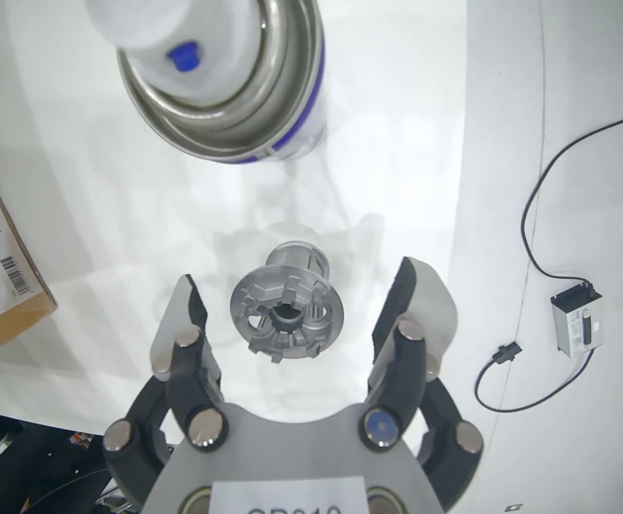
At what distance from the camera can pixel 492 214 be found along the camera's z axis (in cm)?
64.6

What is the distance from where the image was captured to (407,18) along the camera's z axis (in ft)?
0.344

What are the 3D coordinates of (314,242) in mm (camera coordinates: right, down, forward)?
(5, -10, 162)

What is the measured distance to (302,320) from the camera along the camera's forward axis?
0.397ft

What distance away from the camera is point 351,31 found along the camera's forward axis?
4.34 inches

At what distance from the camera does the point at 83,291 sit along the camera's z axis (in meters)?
0.203

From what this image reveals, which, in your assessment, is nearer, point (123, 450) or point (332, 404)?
point (123, 450)

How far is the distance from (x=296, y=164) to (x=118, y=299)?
0.195 m

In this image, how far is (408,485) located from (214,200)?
16.3 cm

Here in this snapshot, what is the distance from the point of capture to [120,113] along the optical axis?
13.8 centimetres

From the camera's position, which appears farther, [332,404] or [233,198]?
[332,404]

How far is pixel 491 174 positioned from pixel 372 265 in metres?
0.677

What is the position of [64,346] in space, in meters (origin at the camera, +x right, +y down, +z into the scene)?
(-0.262, 0.095, 0.238)

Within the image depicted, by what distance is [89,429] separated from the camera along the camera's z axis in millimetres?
306

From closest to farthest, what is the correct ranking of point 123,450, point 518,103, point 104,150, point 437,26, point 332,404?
point 123,450 → point 437,26 → point 104,150 → point 332,404 → point 518,103

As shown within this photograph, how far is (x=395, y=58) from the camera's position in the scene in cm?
11.3

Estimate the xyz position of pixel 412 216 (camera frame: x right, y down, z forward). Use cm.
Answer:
(6.7, -2.6, 14.7)

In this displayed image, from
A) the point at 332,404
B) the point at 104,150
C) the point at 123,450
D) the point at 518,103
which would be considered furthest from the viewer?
the point at 518,103

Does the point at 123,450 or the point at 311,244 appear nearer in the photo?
the point at 123,450

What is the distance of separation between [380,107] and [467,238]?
712 mm

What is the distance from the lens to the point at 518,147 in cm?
57.2

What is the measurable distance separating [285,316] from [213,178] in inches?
3.94

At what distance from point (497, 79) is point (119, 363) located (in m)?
0.906
